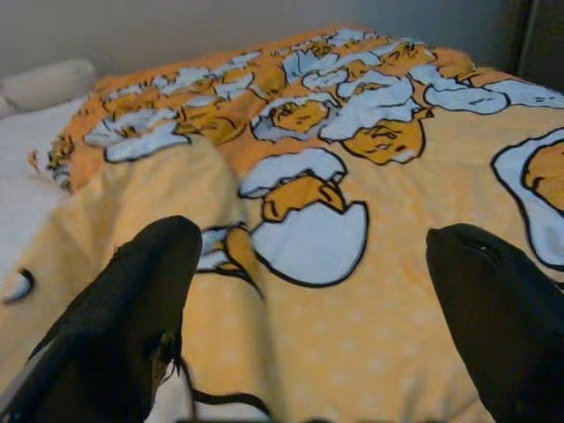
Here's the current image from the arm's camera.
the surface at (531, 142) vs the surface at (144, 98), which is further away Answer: surface at (144, 98)
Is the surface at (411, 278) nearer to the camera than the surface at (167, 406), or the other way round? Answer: surface at (167, 406)
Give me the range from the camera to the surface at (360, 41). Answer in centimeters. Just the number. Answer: 100.2
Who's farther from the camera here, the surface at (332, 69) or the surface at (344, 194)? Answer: surface at (332, 69)
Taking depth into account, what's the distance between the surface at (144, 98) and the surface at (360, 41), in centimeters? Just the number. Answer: 61.4
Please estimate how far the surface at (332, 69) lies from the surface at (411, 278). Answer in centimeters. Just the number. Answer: 65.7
